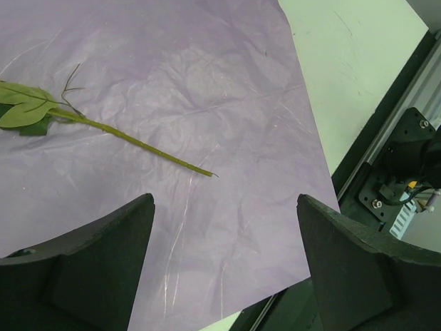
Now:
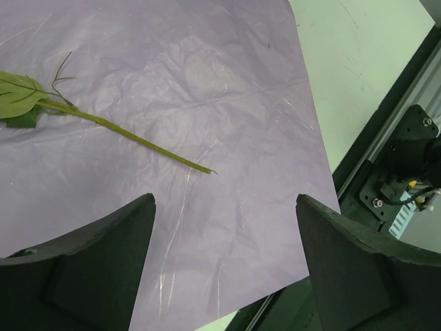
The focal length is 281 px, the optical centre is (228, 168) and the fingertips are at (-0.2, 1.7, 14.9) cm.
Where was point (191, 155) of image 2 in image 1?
[193, 159]
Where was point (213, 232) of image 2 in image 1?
[215, 233]
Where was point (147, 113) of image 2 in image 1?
[151, 120]
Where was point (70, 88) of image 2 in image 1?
[78, 97]
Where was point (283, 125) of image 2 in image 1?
[281, 130]
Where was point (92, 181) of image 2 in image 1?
[99, 185]
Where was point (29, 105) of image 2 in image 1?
[40, 114]
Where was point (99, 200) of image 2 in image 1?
[105, 203]
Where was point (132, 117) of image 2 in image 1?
[137, 124]
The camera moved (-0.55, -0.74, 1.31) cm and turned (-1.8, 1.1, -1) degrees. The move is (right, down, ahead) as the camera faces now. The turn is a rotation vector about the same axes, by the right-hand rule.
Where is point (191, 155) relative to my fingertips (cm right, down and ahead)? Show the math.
Same point in image 1: (193, 159)
Lens distortion: small
Without the rotation = (193, 159) rotated by (1.8, -1.1, 1) degrees = (188, 149)
Disparity in y = 149 - 155 = -6 px, too small to triangulate
Depth: about 34.3 cm
Right of the camera = (x - centre x) * depth / focal length = (191 - 228) * 34.3 / 281 = -4.5 cm
Down from the camera = (y - centre y) * depth / focal length = (155 - 168) * 34.3 / 281 = -1.6 cm
From the fingertips = (right, down, depth) - fingertips = (-4.5, -1.6, 34.3) - (-0.2, 1.7, 14.9) = (-4.3, -3.3, 19.4) cm
Between the fingers? no
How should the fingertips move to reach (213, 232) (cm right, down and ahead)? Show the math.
Same point in image 1: (215, 233)
Lens distortion: small
Without the rotation = (215, 233) rotated by (1.8, -1.1, 1) degrees = (209, 224)
Disparity in y = 224 - 232 = -8 px, too small to triangulate
Depth: about 35.0 cm
Right of the camera = (x - centre x) * depth / focal length = (213 - 228) * 35.0 / 281 = -1.9 cm
Down from the camera = (y - centre y) * depth / focal length = (232 - 168) * 35.0 / 281 = 8.0 cm
From the fingertips = (right, down, depth) - fingertips = (-1.9, 8.0, 35.0) - (-0.2, 1.7, 14.9) = (-1.7, 6.3, 20.1) cm
Between the fingers? no
